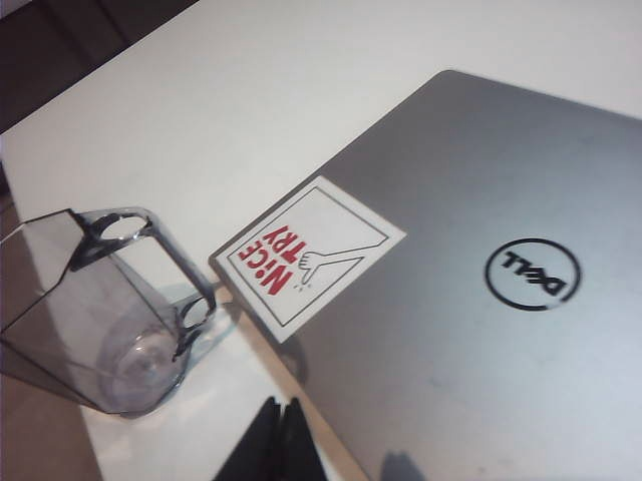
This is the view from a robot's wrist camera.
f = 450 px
Operator: Could you check if the white sticker seen at (306,256) is closer to the camera than 36 cm? (Y/N)
Robot: Y.
Operator: What distance separates the spot at pixel (385,224) from the camera?
Robot: About 26.4 cm.
Operator: depth of the cup seen at (101,321)
Robot: About 22.7 cm.
Operator: Need to know the nearer one: the spot at pixel (58,82) or the spot at pixel (447,452).
Robot: The spot at pixel (447,452).
Operator: closer to camera: the spot at pixel (121,76) or the spot at pixel (601,180)?
Robot: The spot at pixel (601,180).
Operator: what depth is the spot at pixel (254,400) at
Robot: About 24.4 cm.
Operator: So how far is the spot at pixel (254,400) from the spot at pixel (58,82)?
Robot: About 259.4 cm.
